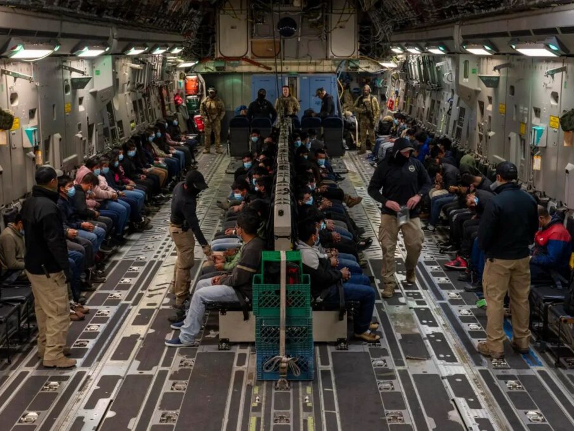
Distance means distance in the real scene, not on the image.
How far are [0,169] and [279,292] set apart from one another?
4.51 m

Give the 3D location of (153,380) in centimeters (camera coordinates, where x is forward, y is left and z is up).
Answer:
(828, 124, -153)

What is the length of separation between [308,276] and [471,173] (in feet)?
24.2

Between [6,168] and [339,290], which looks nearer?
[339,290]

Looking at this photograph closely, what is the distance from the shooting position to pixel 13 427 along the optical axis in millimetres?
7237

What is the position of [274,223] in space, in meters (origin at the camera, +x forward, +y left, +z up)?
(8.59, 0.13, -0.08)

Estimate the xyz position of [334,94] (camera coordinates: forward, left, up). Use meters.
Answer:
(24.67, -1.31, 3.35)

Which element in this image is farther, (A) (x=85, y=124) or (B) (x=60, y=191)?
(A) (x=85, y=124)

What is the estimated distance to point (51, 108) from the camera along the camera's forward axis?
43.3ft

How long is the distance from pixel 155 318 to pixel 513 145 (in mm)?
6534

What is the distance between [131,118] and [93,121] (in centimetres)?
381

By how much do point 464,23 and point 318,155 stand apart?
3.47m

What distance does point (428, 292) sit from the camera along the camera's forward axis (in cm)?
1113

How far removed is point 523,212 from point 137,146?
10.6 meters

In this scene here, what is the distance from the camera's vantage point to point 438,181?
14899 millimetres

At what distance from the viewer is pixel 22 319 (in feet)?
30.5

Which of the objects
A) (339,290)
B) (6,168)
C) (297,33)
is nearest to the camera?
(339,290)

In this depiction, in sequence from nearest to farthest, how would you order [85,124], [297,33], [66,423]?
[66,423], [85,124], [297,33]

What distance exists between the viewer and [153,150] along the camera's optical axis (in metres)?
18.9

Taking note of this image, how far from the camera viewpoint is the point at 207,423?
7.34 metres

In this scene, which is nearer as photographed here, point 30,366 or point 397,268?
point 30,366

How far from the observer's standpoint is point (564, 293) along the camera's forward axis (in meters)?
9.18

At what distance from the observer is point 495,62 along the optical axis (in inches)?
590
